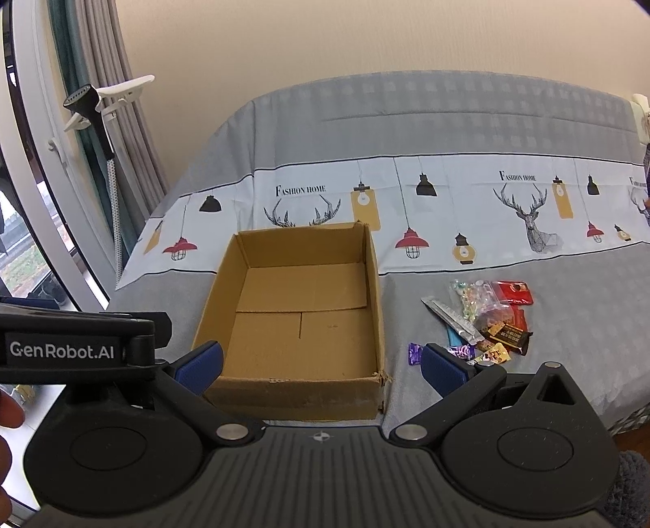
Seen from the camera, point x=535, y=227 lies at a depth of 27 inches.
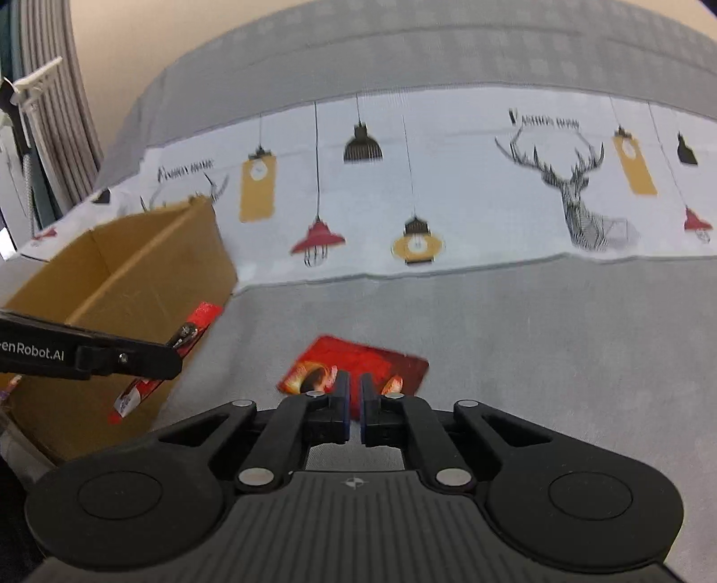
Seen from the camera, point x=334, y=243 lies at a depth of 17 inches.
